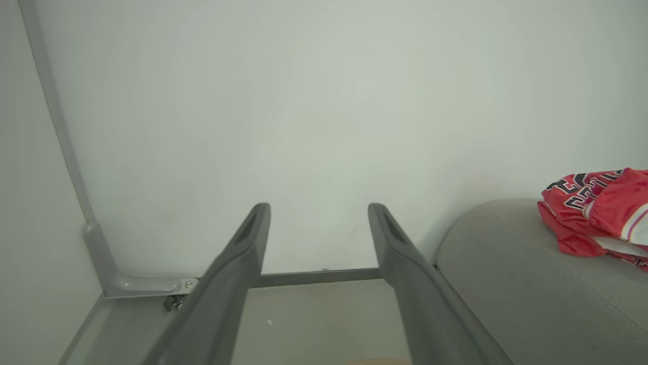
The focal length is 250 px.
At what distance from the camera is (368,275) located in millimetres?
730

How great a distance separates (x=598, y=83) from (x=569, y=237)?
457mm

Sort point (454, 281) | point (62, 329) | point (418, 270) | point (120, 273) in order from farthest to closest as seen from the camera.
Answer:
point (454, 281) > point (120, 273) > point (62, 329) > point (418, 270)

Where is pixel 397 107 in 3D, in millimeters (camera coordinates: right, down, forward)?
(151, -140, 513)

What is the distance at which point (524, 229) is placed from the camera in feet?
1.683

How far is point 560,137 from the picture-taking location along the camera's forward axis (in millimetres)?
648

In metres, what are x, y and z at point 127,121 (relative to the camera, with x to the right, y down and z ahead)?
(-0.341, -0.092, 0.417)

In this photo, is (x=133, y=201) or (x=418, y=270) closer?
(x=418, y=270)

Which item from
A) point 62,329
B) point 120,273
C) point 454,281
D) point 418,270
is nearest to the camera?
point 418,270

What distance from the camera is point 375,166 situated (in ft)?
1.872

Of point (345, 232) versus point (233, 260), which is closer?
point (233, 260)

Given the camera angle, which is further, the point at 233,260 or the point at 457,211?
the point at 457,211

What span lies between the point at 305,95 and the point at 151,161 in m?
0.316

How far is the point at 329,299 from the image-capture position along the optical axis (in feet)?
2.145

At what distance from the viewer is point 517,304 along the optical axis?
0.476m

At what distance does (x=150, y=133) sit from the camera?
0.435 m

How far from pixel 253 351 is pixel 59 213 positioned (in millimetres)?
442

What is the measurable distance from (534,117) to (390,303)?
605 mm

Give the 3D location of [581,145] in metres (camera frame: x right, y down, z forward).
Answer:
(0.741, -0.085, 0.680)

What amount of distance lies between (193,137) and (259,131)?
0.396ft

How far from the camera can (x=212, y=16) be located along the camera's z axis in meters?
0.376

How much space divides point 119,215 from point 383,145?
0.572 m

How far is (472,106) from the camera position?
1.804ft
